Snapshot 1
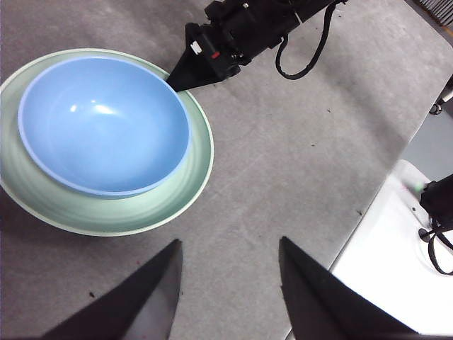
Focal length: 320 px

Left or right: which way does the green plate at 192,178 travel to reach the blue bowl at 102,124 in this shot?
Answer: Left
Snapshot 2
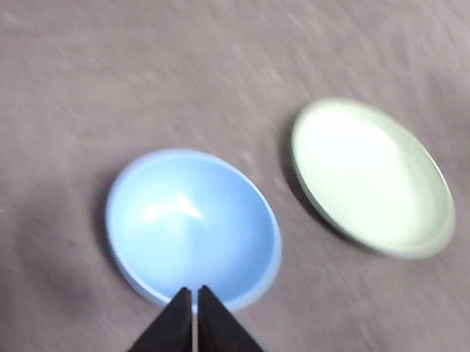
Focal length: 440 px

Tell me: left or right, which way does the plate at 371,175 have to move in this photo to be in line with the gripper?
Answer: Left
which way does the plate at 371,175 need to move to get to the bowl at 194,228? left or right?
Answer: Left
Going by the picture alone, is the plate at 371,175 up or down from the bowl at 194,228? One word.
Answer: Up
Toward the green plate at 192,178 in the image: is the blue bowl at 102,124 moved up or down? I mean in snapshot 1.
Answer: Down
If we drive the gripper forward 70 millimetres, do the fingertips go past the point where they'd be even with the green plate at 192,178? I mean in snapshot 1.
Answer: No
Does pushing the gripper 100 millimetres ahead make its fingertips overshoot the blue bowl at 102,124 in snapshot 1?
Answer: No
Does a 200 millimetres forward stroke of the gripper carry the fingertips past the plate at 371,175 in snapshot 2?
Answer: No
